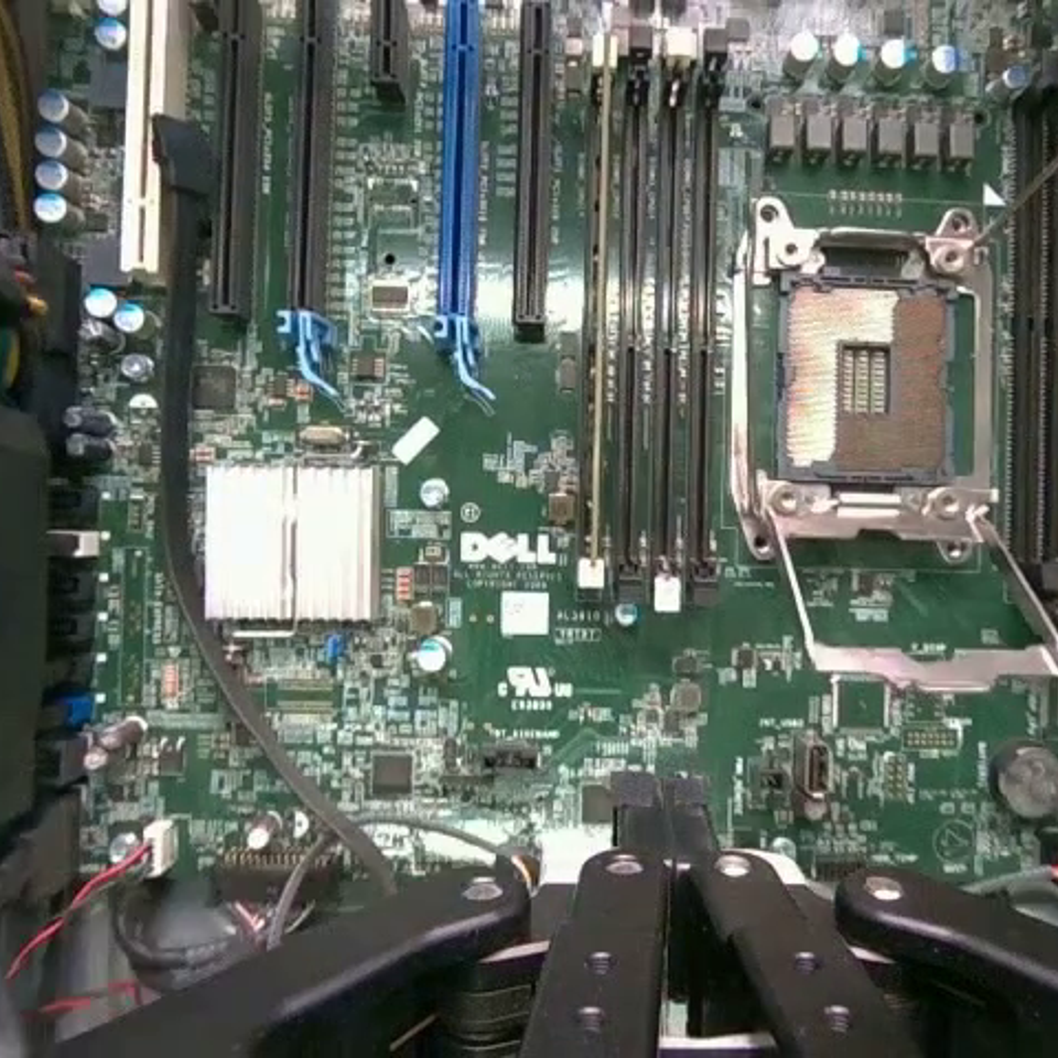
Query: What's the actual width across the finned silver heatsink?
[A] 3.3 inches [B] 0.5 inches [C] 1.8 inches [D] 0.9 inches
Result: [C] 1.8 inches
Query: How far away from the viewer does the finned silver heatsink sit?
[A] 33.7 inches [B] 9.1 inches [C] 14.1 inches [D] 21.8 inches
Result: [B] 9.1 inches
